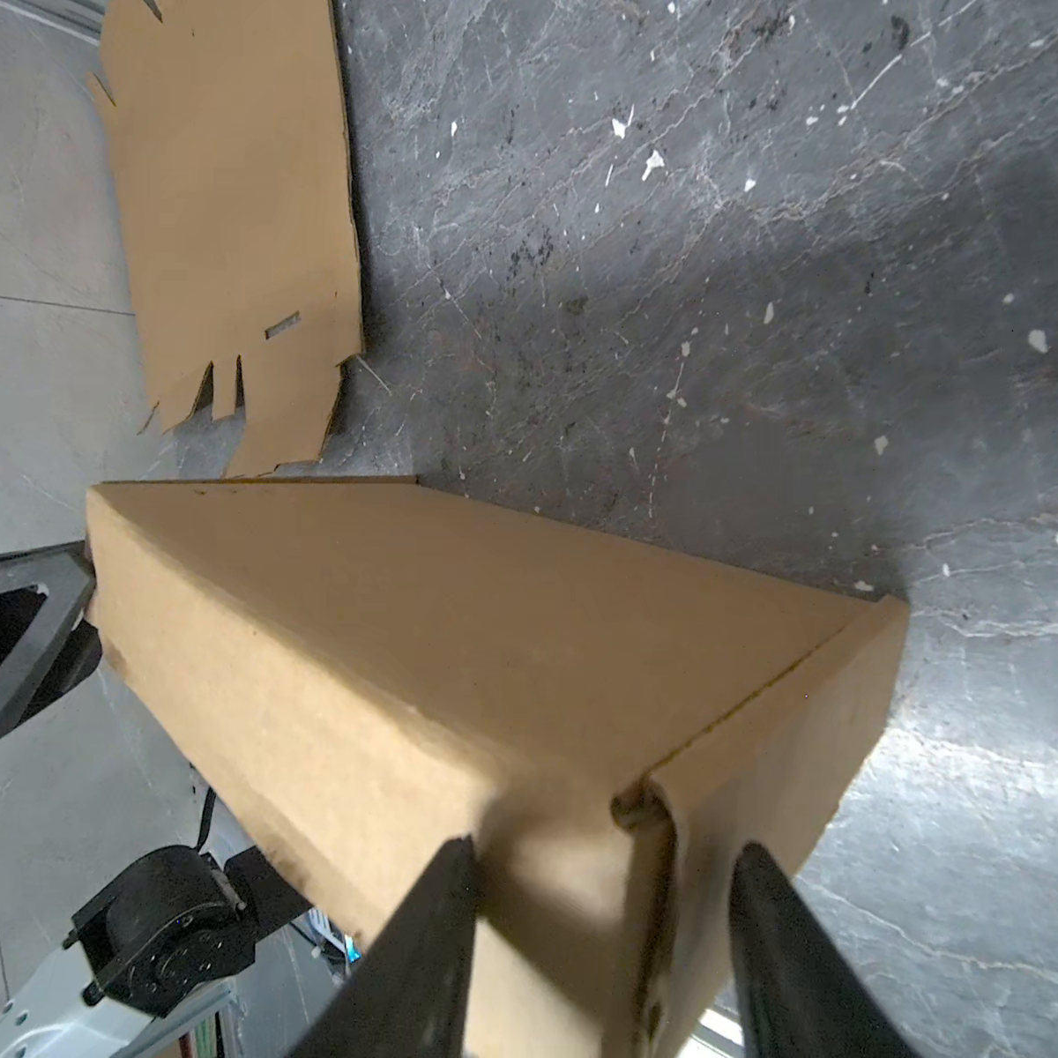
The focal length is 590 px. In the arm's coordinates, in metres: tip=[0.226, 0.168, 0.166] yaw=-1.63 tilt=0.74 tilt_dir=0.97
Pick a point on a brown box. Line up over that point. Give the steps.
Brown box: at (420, 666)
Going straight down, the gripper lands at: (595, 868)
Offset right in the image ≈ -0.045 m
Offset up in the image ≈ 0.021 m
Image right, in the arm's axes = (cos(yaw), sin(yaw)) = (cos(-1.63), sin(-1.63)) = (-0.059, -0.998)
Image up, in the arm's axes = (-sin(yaw), cos(yaw)) = (0.998, -0.059)
Move = offset right × image right + offset up × image up = -0.045 × (-0.059, -0.998) + 0.021 × (0.998, -0.059) = (0.024, 0.044) m
New position = tip + move = (0.226, 0.168) + (0.024, 0.044) = (0.250, 0.212) m
Length of the move = √(0.024² + 0.044²) = 0.050 m
Already lined up (within 0.02 m)? 0.050 ≥ 0.02, so no
